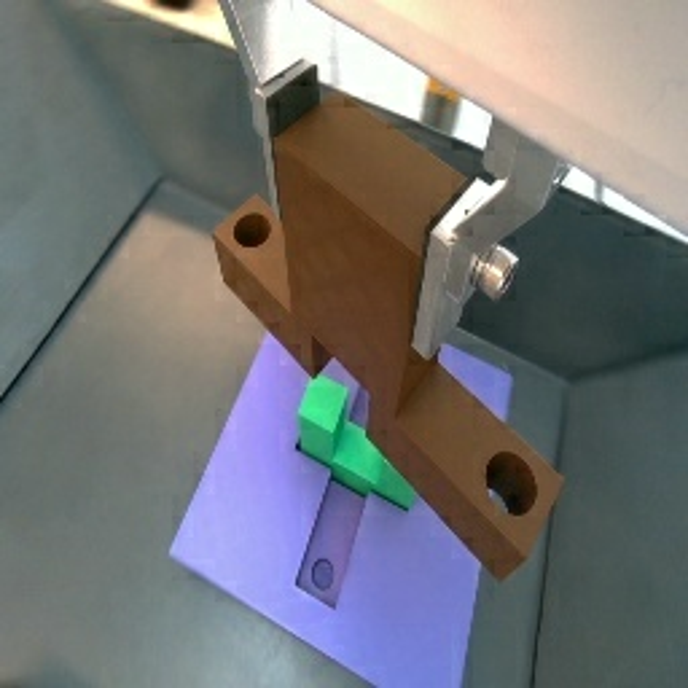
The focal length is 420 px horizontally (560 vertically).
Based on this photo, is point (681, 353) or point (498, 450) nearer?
point (498, 450)

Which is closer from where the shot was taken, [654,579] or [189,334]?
[654,579]

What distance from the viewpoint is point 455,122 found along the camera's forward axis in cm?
42.4

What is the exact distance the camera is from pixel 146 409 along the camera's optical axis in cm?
42.5

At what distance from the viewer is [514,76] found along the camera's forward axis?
0.066 metres

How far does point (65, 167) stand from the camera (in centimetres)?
47.3

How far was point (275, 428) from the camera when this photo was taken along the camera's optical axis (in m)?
0.368

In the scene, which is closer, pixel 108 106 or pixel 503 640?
pixel 503 640

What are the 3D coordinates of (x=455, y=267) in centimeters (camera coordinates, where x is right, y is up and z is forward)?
(3.1, 1.5, 11.0)

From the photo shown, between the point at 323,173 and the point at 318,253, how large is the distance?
0.027 m

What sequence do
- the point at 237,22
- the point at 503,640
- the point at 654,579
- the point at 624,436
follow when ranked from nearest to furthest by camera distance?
the point at 237,22 < the point at 654,579 < the point at 503,640 < the point at 624,436

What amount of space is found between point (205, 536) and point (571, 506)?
32.7 cm

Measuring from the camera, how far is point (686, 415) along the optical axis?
356 millimetres

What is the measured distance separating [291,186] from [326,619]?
10.13 inches

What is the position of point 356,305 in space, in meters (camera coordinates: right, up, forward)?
(0.007, 0.010, 0.150)

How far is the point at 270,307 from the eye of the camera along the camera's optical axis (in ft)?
0.699

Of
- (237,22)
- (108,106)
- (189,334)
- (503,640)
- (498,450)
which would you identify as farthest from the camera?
(108,106)

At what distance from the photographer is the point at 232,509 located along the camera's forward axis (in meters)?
0.340

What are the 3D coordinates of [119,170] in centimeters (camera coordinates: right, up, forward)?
(-26.7, 16.0, 51.2)

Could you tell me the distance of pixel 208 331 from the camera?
0.463m

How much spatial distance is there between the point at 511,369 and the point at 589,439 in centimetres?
9.2

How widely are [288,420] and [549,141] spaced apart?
32.3 cm

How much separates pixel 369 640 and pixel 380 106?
0.352 meters
